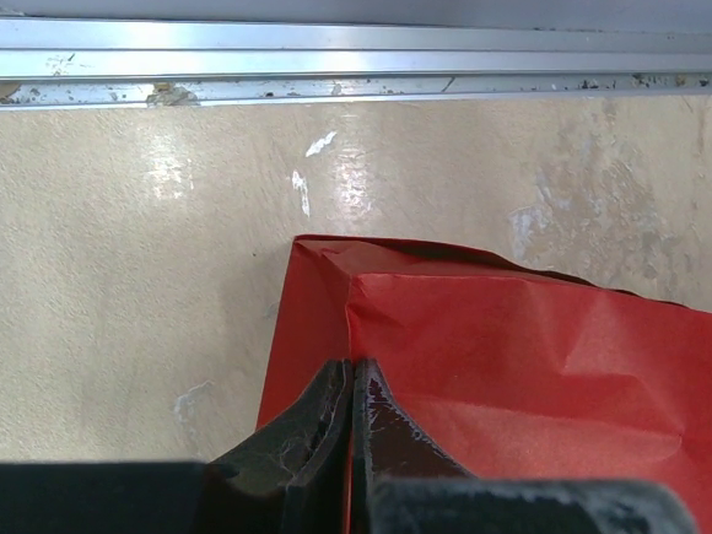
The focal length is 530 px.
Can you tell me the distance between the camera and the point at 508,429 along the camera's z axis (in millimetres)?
175

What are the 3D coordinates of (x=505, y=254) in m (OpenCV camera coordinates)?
(0.068, -0.005, 0.238)

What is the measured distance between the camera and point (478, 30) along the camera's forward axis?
262mm

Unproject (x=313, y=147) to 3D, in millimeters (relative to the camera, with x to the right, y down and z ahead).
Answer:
(-16, -46, 209)

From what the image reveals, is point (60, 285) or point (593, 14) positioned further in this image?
point (593, 14)

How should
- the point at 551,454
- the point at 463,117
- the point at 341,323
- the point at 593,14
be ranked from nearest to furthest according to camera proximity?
the point at 341,323 < the point at 551,454 < the point at 463,117 < the point at 593,14

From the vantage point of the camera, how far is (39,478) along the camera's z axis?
3.3 cm

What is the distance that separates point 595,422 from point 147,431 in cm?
16.2

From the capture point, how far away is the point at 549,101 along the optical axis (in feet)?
0.792

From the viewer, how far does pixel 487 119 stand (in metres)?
0.232

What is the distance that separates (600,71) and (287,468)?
0.932 feet

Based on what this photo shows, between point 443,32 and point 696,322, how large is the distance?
0.561 feet

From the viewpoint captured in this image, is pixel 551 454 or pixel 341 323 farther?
pixel 551 454

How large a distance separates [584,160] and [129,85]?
0.665 ft

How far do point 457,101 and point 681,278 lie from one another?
0.160 meters

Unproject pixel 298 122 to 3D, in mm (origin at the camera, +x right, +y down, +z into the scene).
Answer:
(-22, -56, 206)

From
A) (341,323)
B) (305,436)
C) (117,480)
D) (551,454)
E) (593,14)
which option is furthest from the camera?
(593,14)

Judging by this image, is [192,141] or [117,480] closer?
[117,480]

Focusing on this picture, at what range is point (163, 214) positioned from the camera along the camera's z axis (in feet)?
0.634

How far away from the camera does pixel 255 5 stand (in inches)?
9.00

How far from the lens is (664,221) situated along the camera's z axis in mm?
268

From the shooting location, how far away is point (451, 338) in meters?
0.171

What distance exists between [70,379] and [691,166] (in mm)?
304
